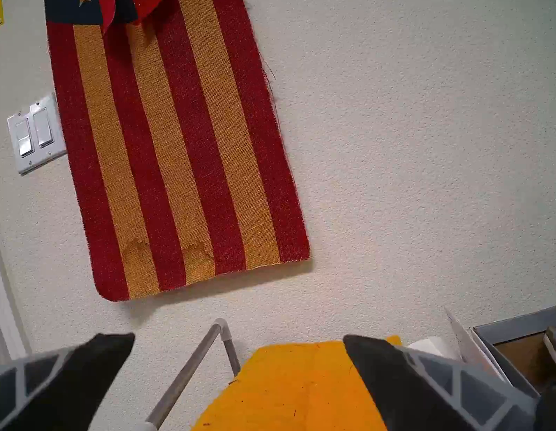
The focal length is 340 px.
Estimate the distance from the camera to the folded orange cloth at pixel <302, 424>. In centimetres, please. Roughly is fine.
22
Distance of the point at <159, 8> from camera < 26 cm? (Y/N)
N.
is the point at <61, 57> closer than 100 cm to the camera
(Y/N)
Y.
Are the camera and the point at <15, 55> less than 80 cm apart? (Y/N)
Y.
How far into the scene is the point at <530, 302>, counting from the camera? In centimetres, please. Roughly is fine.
47
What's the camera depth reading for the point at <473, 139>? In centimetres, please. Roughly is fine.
48
